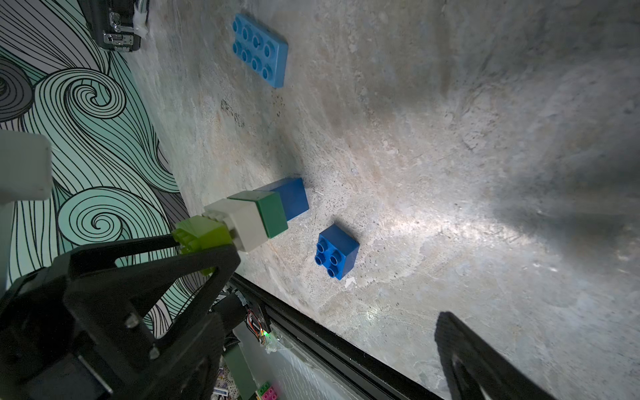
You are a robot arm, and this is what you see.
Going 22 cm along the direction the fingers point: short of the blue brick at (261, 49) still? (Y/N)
N.
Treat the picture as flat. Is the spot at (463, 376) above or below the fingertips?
Below.
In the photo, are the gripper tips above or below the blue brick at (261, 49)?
Below.
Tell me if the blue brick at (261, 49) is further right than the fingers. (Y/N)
N.
